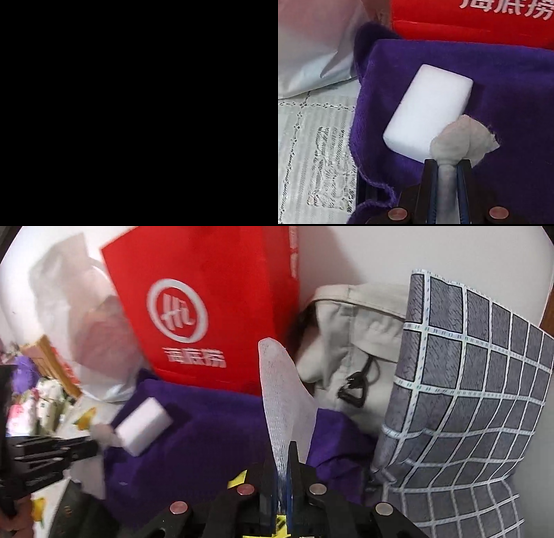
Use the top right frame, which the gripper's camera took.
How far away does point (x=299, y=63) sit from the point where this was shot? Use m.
0.195 m

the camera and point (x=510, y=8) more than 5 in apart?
yes

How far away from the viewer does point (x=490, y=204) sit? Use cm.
8.2 cm

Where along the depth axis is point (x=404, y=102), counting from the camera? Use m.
0.198 m

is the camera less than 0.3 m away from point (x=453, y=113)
yes

